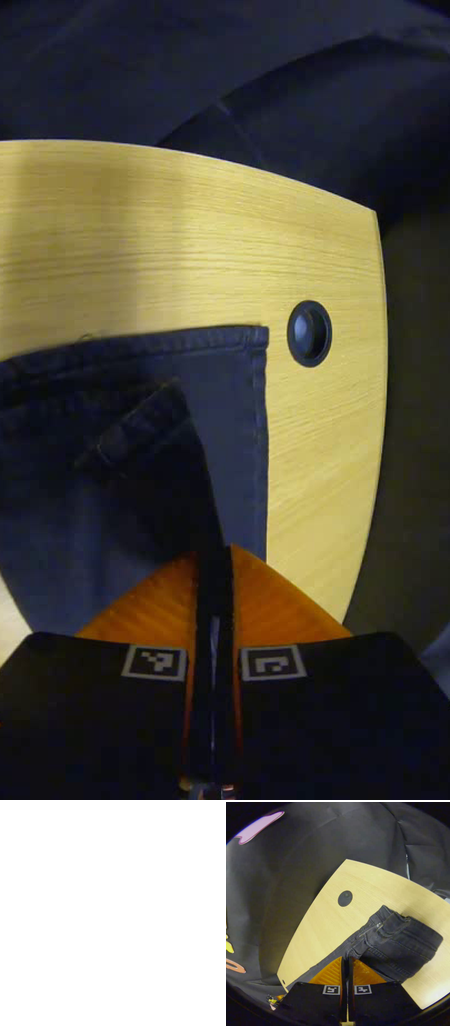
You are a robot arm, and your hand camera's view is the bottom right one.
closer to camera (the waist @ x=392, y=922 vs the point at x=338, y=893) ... waist @ x=392, y=922
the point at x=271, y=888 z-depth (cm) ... 27.2
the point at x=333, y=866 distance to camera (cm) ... 37.0
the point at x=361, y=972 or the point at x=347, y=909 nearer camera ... point at x=361, y=972
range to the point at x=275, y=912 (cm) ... 33.7
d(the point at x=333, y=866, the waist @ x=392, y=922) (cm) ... 33.5
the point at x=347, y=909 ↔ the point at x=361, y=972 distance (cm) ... 22.6
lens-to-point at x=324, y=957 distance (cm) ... 30.8
